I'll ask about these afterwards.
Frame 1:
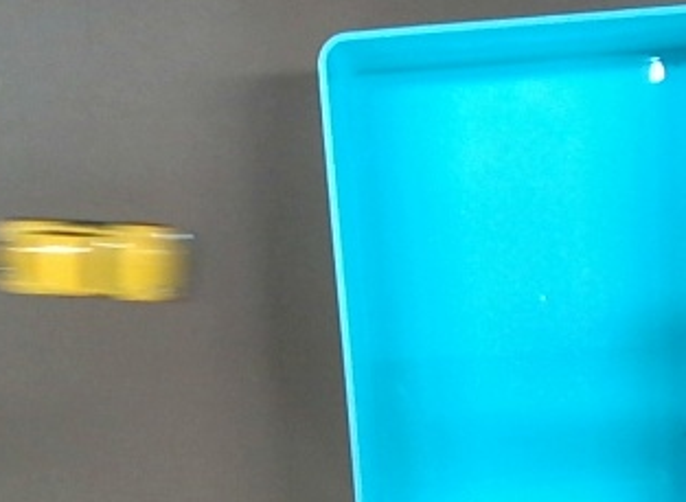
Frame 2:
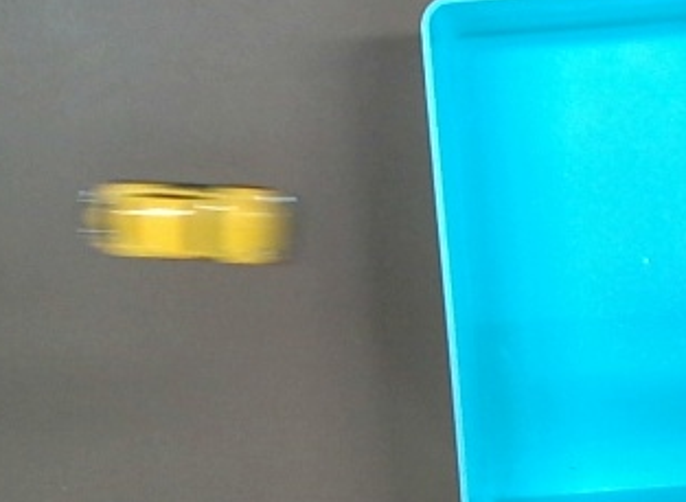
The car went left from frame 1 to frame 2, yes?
no
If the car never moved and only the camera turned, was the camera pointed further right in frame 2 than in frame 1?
no
